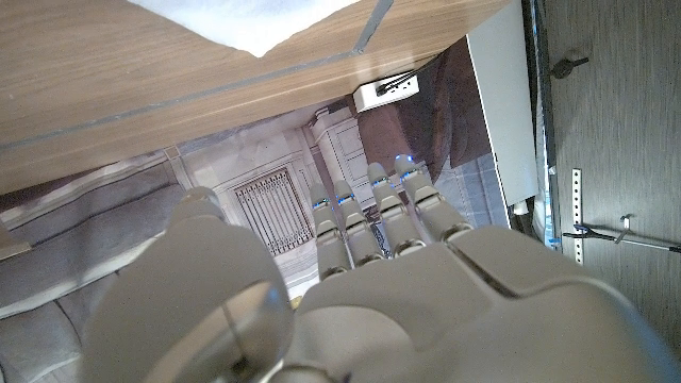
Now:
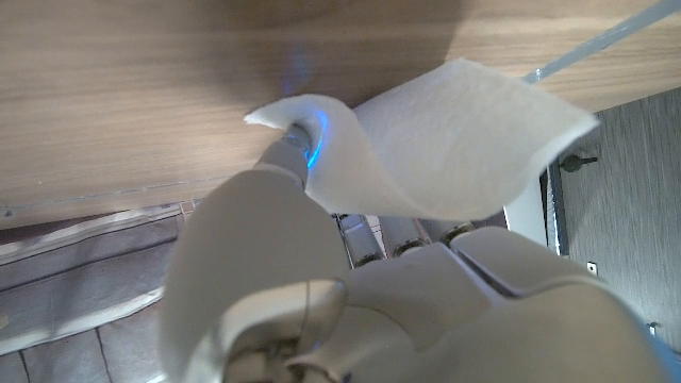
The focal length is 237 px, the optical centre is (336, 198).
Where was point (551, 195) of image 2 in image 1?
[541, 106]
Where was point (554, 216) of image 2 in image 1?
[543, 128]
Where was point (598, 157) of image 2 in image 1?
[589, 57]
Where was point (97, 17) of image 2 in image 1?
out of view
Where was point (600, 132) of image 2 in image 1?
[593, 27]
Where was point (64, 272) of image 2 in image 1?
[72, 229]
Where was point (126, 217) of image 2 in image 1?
[114, 170]
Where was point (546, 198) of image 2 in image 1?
[535, 111]
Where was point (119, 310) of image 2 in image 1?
[132, 254]
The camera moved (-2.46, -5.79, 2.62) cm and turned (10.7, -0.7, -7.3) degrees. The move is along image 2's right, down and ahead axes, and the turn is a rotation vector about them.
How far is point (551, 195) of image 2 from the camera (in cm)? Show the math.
Same point in image 1: (541, 106)
Lens distortion: small, but non-square pixels can throw off triangulation
Depth by eye ≈ 151.0 cm
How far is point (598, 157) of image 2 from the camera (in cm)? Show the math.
Same point in image 1: (589, 57)
Lens distortion: small, but non-square pixels can throw off triangulation
Depth by eye ≈ 128.1 cm
